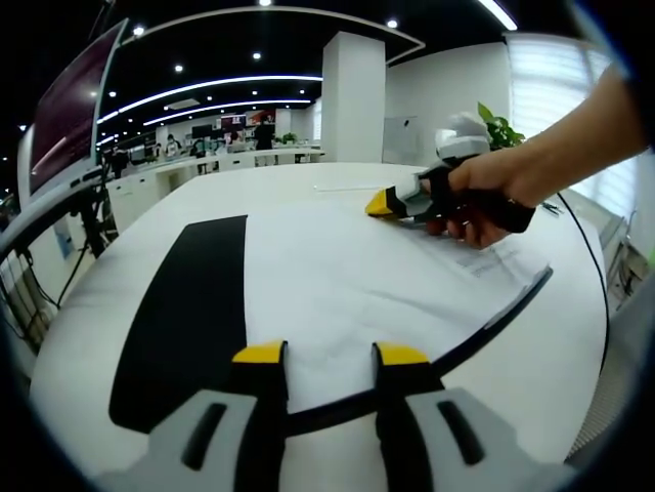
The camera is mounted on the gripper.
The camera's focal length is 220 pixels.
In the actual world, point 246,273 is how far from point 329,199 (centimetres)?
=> My estimate is 26.6 cm.
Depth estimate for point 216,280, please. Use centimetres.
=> The camera is 17.8 cm from point 216,280.
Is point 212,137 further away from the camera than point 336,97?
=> Yes
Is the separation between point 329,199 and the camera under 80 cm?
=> Yes
